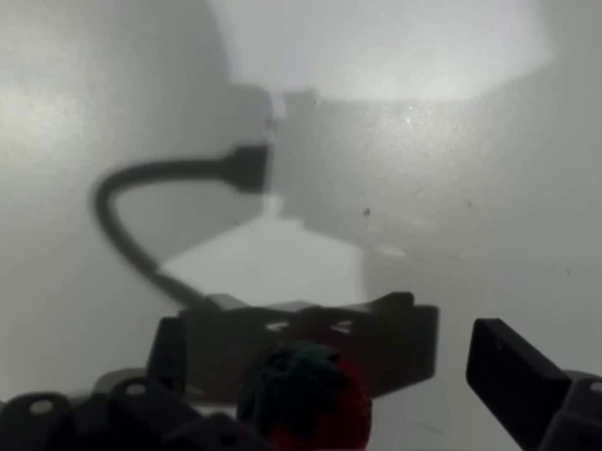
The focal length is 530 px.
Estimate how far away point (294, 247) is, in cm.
18.6
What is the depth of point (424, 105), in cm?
17.4
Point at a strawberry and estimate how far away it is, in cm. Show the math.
Position in the image: (310, 404)
Endpoints: (238, 400), (370, 400)
Size in the image = 370 - 238 = 132 px
Actual size ~ 4.1 cm
Distance = focal length * actual size / size in the image = 530 * 4.1 / 132 = 16.5 cm
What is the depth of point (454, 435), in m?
0.206
